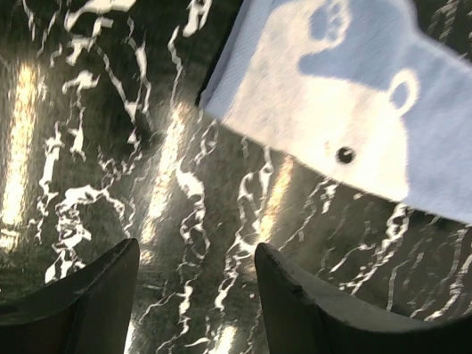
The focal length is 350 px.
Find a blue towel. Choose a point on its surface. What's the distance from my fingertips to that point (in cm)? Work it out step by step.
Where the fingertips would meet: at (197, 250), depth ≈ 14.9 cm
Blue towel: at (328, 76), depth ≈ 26.0 cm
Ahead = object depth - fingertip depth = 26.0 - 14.9 = 11.1 cm
Right of the fingertips ≈ 9.7 cm
Down from the fingertips ≈ -11.6 cm
Distance = √(ahead² + right² + down²) = √(11.1² + 9.7² + (-11.6)²) = 18.8 cm
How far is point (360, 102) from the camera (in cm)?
26.8
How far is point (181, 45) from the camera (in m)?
0.23
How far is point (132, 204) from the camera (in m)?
0.26
